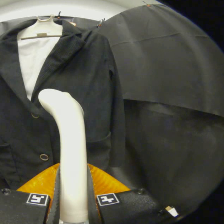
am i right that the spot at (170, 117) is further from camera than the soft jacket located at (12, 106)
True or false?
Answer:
True.
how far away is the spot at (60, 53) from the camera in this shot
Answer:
20.9cm.
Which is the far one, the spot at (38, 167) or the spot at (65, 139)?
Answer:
The spot at (38, 167).
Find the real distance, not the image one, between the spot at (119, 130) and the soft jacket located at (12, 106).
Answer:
30.0cm.
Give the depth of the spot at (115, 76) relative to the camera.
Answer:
32.5cm.
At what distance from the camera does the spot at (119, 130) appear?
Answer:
34.9cm.
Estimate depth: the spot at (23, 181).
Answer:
18.7cm.
